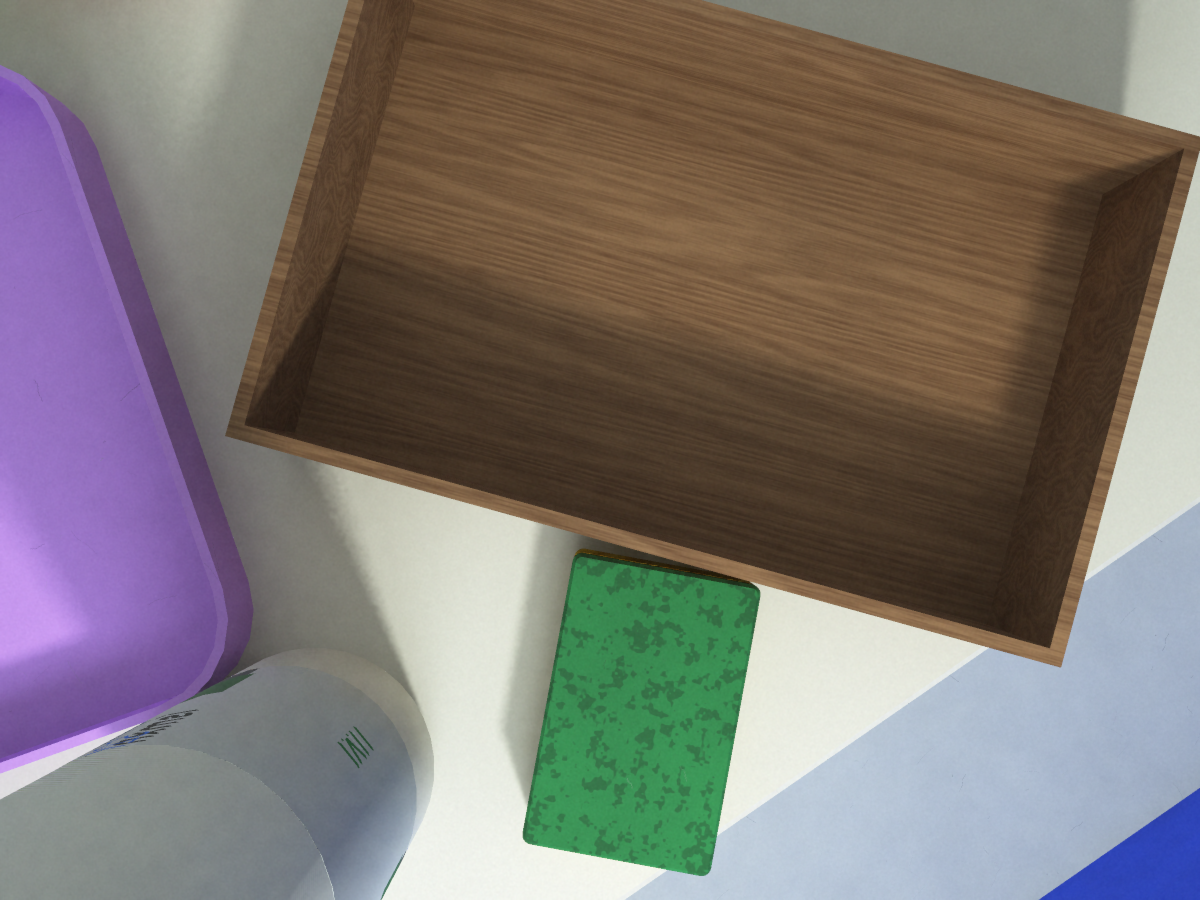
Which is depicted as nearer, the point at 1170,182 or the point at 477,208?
the point at 1170,182

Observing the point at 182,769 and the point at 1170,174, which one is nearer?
the point at 182,769

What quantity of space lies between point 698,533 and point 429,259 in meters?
0.121

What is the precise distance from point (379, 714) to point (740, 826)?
708mm

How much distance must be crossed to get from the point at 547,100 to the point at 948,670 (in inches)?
8.66

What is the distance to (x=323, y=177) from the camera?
0.363 metres

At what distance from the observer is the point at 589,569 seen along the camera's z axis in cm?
38.2

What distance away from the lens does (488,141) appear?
41.2cm

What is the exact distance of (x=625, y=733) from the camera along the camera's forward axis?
0.381 meters

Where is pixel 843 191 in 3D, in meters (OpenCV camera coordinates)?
(0.077, -0.082, 0.411)

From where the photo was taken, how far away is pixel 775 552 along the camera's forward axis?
0.409 metres

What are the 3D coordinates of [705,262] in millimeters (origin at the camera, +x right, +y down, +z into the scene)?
(33, -59, 411)

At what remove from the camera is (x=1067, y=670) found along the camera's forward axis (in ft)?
3.342

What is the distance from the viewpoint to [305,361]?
399 millimetres

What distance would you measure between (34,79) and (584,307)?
0.190 m

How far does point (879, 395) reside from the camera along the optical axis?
0.410 metres

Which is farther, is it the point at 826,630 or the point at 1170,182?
the point at 826,630
